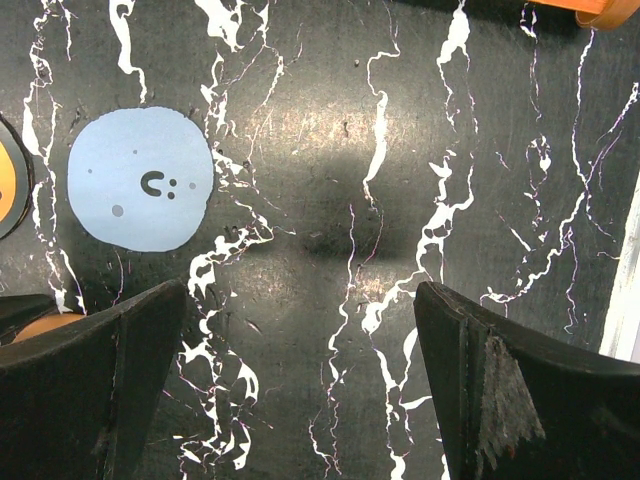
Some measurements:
Query: please estimate depth for the grey-blue coaster at (141, 180)
Use centimeters. A rough figure will do. Reply in plain English.
Result: The grey-blue coaster at (141, 180) sits 22 centimeters from the camera.
Query: camera to the surface at (220, 341) distance pls
Use centimeters. A rough figure will do. Reply in plain English.
Result: The estimated depth of the surface at (220, 341) from the camera is 24 centimeters.
Query: What is the depth separation between the surface at (422, 321) and the surface at (172, 409), the farther of the two (centimeters)? A rough figure will do. Reply in plain English.
Result: From the camera, the surface at (172, 409) is more distant than the surface at (422, 321) by 11 centimeters.
Query: Estimate how far from the lens the surface at (173, 213) is. Use centimeters. A rough figure will do. Reply in plain English.
Result: The surface at (173, 213) lies at roughly 23 centimeters from the camera.
Query: Can you tell me whether the surface at (460, 370) or the surface at (67, 242) is closer to the camera? Reply in plain English.
Result: Looking at the surface at (460, 370) and the surface at (67, 242), what sits nearer the lens is the surface at (460, 370).
Query: Roughly how far is the grey-blue coaster at (141, 180) from the surface at (220, 341) in the actual scene (centimeters)? A rough figure will do. Reply in plain English.
Result: The direct distance between the grey-blue coaster at (141, 180) and the surface at (220, 341) works out to 11 centimeters.
Query: In this picture, how far from the camera is the surface at (358, 108) (centimeters)? A rough figure will do. Reply in plain English.
Result: From the lens, the surface at (358, 108) is about 21 centimeters away.
